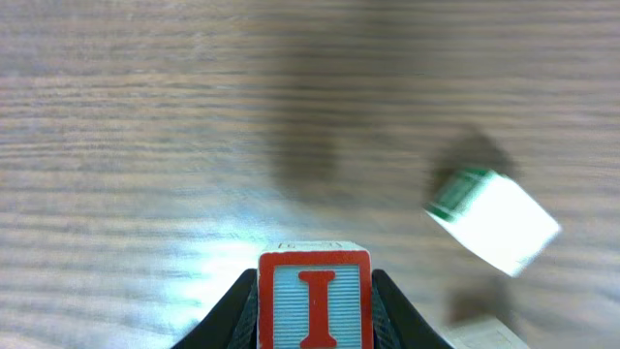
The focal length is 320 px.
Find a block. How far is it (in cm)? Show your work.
Pixel: (315, 281)
Opposite edges: (259, 295), (371, 295)
Span in the image = 371 − 259 = 112 px
Real span ≈ 2.9 cm
Depth = focal length × real span / span in the image = 320 × 2.9 / 112 = 8.3 cm
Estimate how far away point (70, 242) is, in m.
0.158
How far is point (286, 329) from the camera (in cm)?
7.8
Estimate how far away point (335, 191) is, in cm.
15.8
